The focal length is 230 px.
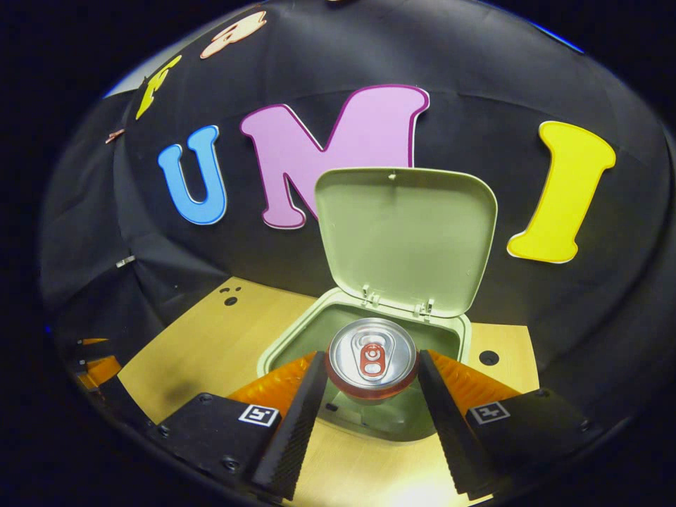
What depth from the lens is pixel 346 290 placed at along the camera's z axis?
0.31 metres

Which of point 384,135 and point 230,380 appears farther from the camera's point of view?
point 230,380

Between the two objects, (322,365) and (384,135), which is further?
(384,135)

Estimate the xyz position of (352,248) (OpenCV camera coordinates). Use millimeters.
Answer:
(17, -7, 270)

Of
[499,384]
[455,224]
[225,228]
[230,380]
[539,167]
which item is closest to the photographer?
[499,384]

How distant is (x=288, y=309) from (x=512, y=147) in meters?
0.71

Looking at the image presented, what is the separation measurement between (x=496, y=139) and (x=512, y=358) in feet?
1.76

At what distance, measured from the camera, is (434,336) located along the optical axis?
27.3 centimetres

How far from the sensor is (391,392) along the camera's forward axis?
0.10 m

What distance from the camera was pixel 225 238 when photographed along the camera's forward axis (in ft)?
2.08

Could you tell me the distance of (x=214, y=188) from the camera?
1.605ft

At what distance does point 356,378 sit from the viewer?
0.11 metres

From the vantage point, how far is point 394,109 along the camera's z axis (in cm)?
25.6

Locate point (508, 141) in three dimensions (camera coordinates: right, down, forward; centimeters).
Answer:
(23.1, -18.5, 21.3)

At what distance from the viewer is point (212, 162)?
0.44 metres

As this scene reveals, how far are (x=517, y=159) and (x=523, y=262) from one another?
21.7 cm

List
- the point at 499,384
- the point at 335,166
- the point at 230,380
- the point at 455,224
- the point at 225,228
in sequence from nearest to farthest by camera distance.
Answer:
the point at 499,384, the point at 455,224, the point at 335,166, the point at 230,380, the point at 225,228

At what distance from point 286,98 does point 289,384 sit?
44.3 centimetres

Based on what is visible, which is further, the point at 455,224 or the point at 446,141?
the point at 446,141

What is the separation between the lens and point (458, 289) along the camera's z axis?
0.714 feet

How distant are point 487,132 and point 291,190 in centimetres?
35.9

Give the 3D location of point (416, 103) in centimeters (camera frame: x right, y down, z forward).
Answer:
(9.9, -24.2, 23.9)

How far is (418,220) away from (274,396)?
19.8cm
